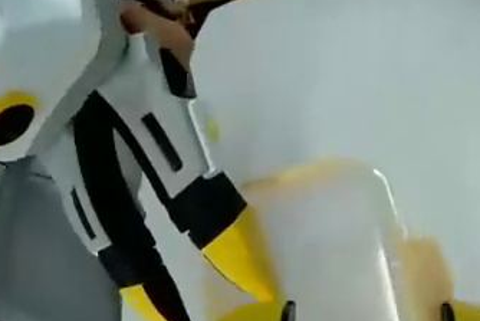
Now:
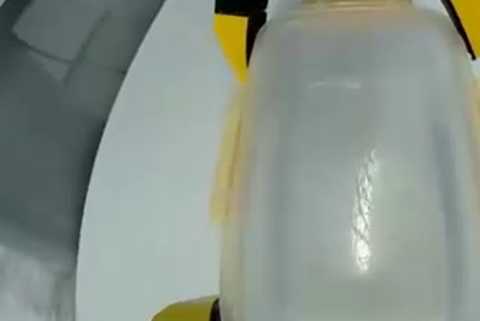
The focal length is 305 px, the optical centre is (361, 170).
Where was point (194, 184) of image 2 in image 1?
[200, 288]
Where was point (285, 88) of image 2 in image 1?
hidden
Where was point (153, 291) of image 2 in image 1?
out of view
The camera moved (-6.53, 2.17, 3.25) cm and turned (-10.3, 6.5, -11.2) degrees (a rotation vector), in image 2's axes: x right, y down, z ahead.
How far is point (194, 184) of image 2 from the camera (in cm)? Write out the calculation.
In image 1: (200, 288)
Lens distortion: too large to triangulate
Estimated depth ≈ 18.7 cm
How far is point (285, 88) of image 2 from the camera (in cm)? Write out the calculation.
In image 1: hidden, so can't triangulate
Estimated depth ≈ 14.1 cm
